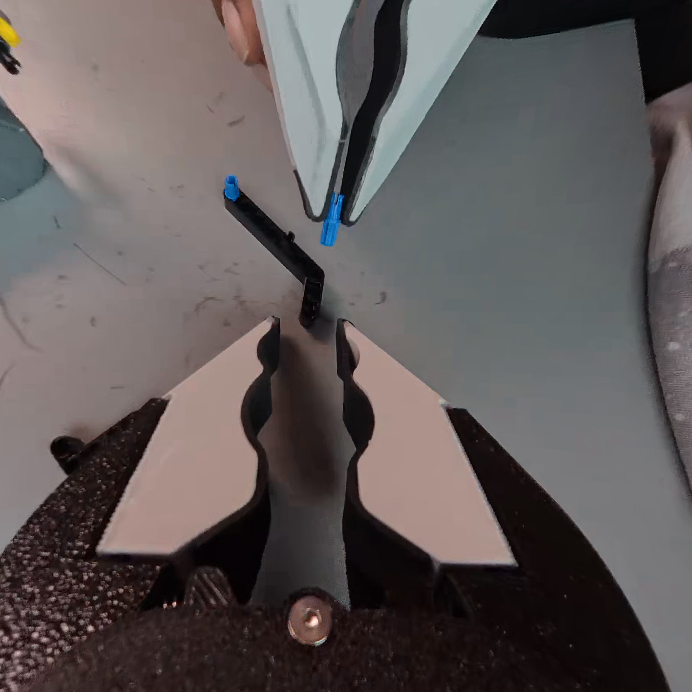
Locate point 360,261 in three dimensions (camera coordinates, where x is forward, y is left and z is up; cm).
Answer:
(17.3, -0.4, 3.6)

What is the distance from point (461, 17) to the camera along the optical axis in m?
0.104

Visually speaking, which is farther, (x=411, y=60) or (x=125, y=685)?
(x=411, y=60)

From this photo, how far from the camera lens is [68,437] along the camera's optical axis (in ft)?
0.408

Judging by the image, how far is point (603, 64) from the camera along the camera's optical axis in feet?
0.760

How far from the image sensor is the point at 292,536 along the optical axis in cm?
13.7

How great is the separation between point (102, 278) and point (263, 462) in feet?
0.383

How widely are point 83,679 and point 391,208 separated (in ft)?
0.592

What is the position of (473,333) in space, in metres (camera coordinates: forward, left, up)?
(0.175, -0.053, 0.005)

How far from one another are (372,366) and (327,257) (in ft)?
0.247

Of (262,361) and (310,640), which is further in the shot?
(262,361)

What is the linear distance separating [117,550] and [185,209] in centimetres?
14.1

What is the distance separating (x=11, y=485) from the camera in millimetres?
121

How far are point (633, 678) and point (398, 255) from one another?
0.150 metres

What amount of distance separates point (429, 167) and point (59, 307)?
0.558ft

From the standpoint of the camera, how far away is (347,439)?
0.151 m

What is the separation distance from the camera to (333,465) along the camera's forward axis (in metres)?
0.147

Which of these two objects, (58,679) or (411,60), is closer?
(58,679)

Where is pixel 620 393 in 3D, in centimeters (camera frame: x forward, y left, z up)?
(18.1, -11.5, -2.1)

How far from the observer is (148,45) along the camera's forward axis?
0.178m

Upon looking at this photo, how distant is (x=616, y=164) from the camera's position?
21.5cm
